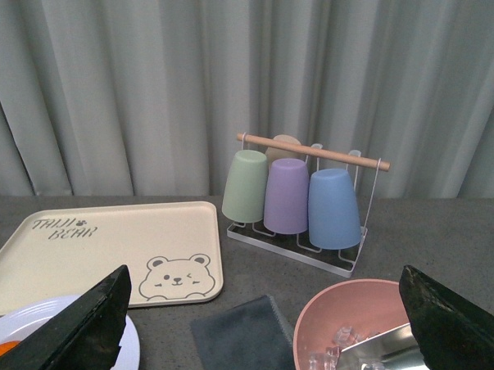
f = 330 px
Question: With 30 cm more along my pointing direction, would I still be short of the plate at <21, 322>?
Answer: No.

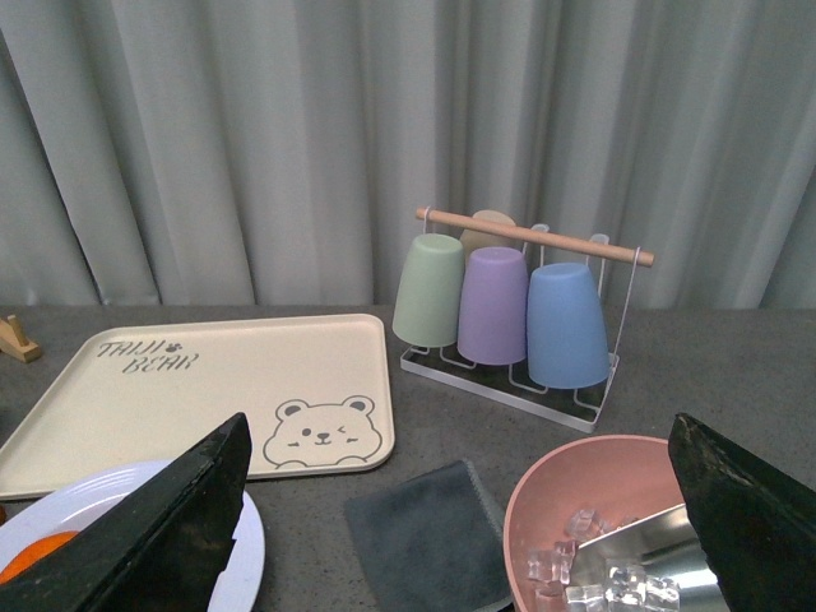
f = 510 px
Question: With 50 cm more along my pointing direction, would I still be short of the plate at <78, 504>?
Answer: No.

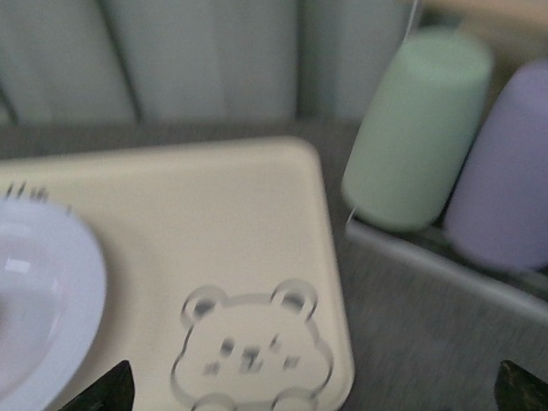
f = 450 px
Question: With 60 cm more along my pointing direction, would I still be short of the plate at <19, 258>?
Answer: No.

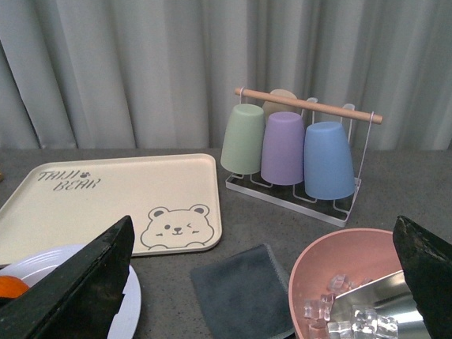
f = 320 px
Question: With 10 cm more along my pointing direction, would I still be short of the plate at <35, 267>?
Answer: Yes.

